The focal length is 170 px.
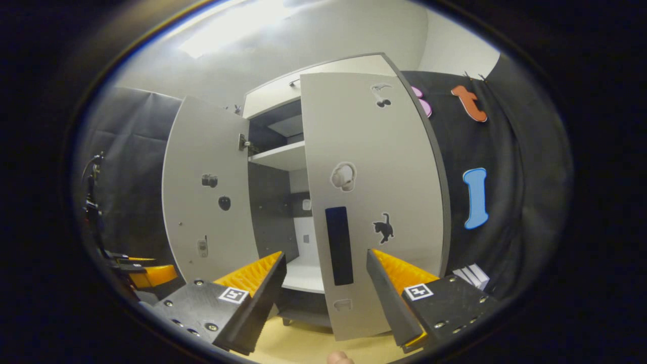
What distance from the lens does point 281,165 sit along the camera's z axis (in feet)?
1.955

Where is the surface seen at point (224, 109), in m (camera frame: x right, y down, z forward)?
(-0.281, -0.243, 0.349)

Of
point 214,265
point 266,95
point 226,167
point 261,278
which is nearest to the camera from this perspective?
point 261,278

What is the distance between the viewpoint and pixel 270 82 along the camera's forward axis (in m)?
0.448

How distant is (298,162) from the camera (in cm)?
58.4

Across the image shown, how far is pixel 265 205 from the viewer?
0.517 metres

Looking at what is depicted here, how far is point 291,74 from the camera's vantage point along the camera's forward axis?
424mm

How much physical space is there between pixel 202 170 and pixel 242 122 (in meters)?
0.231

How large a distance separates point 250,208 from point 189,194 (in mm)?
206

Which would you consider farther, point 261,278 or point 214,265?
point 214,265

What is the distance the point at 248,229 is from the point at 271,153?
0.844 feet

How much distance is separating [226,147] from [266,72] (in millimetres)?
1349

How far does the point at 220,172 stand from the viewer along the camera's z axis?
13.58 inches

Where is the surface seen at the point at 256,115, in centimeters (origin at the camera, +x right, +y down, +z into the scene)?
(-22.0, -25.9, 44.5)

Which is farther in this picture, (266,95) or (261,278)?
(266,95)

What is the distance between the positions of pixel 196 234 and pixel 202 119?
30.4 centimetres

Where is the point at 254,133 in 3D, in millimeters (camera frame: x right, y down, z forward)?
(-236, -199, 488)

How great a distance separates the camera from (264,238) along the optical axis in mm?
473

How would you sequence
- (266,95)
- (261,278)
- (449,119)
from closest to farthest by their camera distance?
(261,278), (266,95), (449,119)

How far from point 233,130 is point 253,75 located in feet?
4.139

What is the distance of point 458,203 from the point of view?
516 mm

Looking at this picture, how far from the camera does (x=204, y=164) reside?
0.297 metres

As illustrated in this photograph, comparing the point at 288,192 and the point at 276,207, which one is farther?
the point at 288,192
